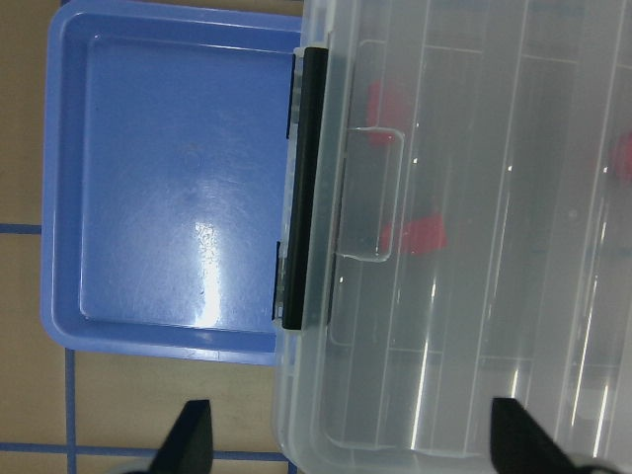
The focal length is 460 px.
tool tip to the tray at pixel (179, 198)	35.0 cm
